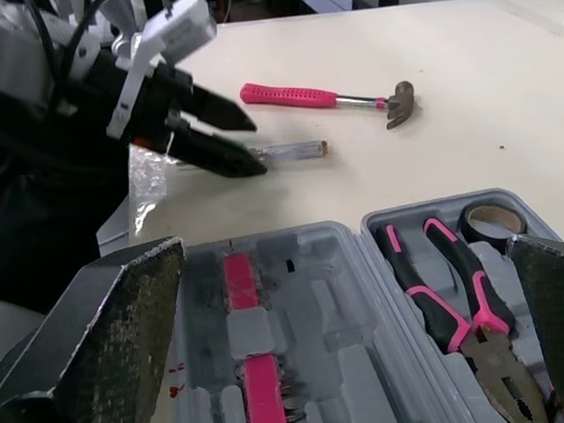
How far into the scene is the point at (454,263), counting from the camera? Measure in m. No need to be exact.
0.28 m or so.
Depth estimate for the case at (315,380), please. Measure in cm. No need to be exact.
24 cm or so.
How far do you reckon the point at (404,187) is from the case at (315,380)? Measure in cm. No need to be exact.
Estimated: 19 cm.
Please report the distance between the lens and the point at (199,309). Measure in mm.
279 mm from the camera.
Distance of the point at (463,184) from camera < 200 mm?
No
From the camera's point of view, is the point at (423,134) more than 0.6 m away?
No
